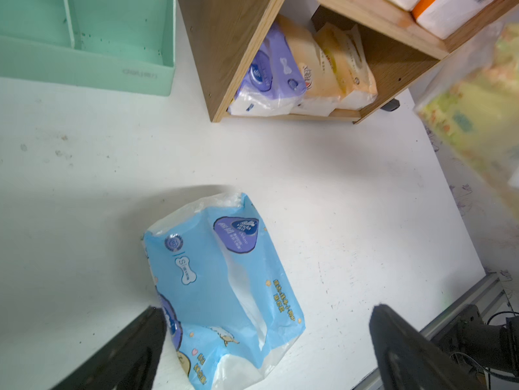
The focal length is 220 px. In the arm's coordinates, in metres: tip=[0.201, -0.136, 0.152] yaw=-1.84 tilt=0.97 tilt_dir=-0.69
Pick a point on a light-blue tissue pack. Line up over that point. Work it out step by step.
Light-blue tissue pack: at (231, 306)
Going straight down, the gripper lands at: (208, 303)
Gap right in the picture ≈ 0.017 m
Gap up in the picture ≈ -0.002 m
Picture right, in the arm's axes = (cos(yaw), sin(yaw)) = (cos(-1.84), sin(-1.84)) = (-0.266, -0.964)
Picture up, in the arm's axes = (-sin(yaw), cos(yaw)) = (0.964, -0.266)
Move = gap right × picture right + gap up × picture up = 0.017 × (-0.266, -0.964) + (-0.002) × (0.964, -0.266) = (-0.006, -0.016) m
Target = tip + move = (0.201, -0.136) + (-0.006, -0.016) = (0.195, -0.152) m
Distance to move = √((-0.006)² + (-0.016)²) = 0.017 m
Lined up already (within 0.02 m)? 0.017 < 0.02, so yes
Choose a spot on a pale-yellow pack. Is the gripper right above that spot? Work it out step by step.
Pale-yellow pack: at (319, 102)
Going straight down, the gripper lands at: (208, 303)
Gap right in the picture ≈ 0.141 m
Gap up in the picture ≈ 0.252 m
Picture right, in the arm's axes = (cos(yaw), sin(yaw)) = (cos(-1.84), sin(-1.84)) = (-0.266, -0.964)
Picture up, in the arm's axes = (-sin(yaw), cos(yaw)) = (0.964, -0.266)
Move = gap right × picture right + gap up × picture up = 0.141 × (-0.266, -0.964) + 0.252 × (0.964, -0.266) = (0.205, -0.203) m
Target = tip + move = (0.201, -0.136) + (0.205, -0.203) = (0.406, -0.339) m
Distance to move = √(0.205² + (-0.203)²) = 0.289 m
Lined up (within 0.02 m)? 0.289 ≥ 0.02, so no
